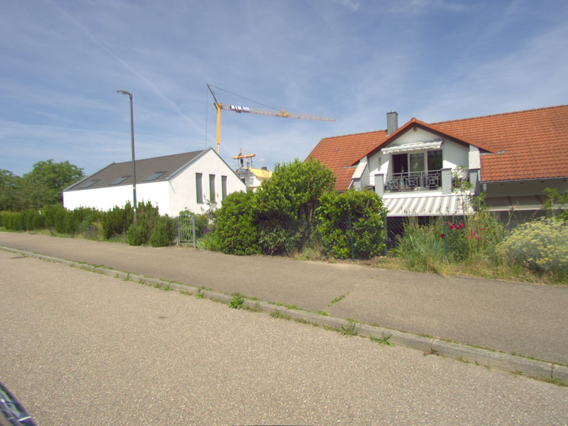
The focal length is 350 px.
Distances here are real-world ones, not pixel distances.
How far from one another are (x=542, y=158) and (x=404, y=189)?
525 cm

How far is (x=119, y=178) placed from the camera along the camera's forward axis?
2935 centimetres

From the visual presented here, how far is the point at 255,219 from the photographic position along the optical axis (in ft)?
33.9

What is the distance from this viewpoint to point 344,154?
2043 cm

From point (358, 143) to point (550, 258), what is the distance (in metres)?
16.1

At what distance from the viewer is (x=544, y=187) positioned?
14.6 m

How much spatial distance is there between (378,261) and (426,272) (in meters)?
1.40

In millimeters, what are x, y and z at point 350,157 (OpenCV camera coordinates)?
(3696, -3024, 19850)

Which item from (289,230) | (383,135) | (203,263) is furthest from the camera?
(383,135)

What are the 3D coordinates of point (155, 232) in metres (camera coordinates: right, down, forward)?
(-4.96, 0.73, 13.54)

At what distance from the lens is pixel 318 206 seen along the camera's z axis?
1046 cm

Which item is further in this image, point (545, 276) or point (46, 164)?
point (46, 164)

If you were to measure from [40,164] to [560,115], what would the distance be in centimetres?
5576

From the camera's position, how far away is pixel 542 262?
612 centimetres

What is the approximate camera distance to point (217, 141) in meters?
45.7

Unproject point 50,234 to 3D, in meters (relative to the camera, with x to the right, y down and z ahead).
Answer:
(-15.04, 1.34, 22.50)

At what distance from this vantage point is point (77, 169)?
4818cm

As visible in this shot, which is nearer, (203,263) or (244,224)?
(203,263)

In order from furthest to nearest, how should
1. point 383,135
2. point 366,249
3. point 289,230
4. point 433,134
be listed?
point 383,135 > point 433,134 > point 289,230 > point 366,249

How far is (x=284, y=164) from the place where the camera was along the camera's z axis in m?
10.0

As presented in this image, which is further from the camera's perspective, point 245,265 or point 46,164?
point 46,164

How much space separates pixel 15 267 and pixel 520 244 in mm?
13234

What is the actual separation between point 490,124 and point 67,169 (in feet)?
170
